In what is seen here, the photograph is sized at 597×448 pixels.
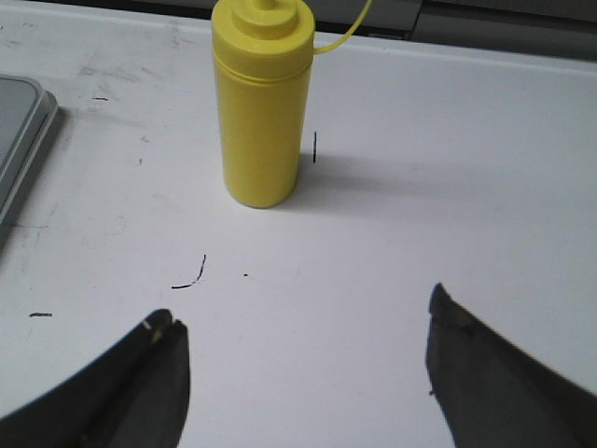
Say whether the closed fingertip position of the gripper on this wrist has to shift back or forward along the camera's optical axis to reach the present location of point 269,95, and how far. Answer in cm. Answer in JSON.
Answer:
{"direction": "forward", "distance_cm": 16.0}

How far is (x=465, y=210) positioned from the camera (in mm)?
413

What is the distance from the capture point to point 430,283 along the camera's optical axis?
0.37 m

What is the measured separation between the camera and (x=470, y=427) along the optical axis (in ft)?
0.30

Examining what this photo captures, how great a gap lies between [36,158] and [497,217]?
40.7 centimetres

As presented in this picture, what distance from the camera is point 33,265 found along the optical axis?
351 mm

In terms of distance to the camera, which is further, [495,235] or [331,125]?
[331,125]

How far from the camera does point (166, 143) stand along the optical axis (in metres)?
0.42

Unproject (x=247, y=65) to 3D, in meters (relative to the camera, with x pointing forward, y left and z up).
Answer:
(0.261, 0.027, 0.083)

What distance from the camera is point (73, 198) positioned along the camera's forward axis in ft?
1.26

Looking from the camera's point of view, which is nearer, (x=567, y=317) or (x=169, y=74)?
(x=567, y=317)

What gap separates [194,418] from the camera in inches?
12.05

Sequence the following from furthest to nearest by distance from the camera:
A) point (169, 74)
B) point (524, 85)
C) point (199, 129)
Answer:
point (524, 85), point (169, 74), point (199, 129)

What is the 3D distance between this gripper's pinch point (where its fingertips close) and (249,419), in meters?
0.22

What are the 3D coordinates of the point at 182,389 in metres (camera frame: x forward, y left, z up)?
(0.111, 0.027, -0.042)

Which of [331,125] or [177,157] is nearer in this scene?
[177,157]

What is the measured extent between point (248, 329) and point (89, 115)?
253 millimetres

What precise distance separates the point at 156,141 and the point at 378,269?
0.23m

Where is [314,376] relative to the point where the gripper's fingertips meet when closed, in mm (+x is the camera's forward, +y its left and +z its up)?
(210, -11, -84)

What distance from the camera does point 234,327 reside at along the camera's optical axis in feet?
1.12

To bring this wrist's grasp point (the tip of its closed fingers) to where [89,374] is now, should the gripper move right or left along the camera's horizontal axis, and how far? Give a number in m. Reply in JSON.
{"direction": "left", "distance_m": 0.039}

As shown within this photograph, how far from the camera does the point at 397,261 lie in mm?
380

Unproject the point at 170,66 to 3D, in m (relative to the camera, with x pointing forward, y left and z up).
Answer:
(0.473, 0.128, 0.150)

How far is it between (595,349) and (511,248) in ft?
0.32

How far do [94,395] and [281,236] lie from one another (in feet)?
1.01

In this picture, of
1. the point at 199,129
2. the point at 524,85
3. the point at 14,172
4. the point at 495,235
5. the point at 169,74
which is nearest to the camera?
the point at 14,172

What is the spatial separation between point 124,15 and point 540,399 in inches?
21.53
